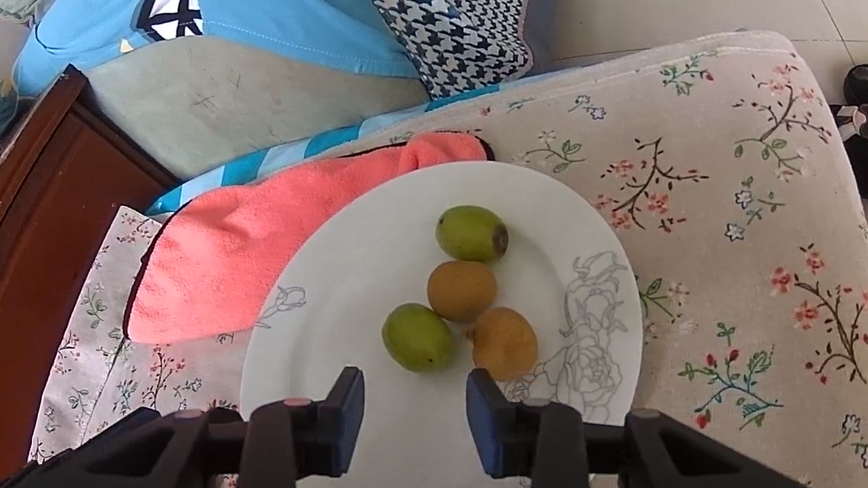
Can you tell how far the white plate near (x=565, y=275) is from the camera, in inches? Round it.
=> 8
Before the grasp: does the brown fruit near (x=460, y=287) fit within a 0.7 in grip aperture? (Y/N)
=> N.
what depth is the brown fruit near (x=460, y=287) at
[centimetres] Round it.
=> 22
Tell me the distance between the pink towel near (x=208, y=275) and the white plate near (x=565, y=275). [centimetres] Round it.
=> 23
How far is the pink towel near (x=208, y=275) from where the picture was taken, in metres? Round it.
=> 0.33
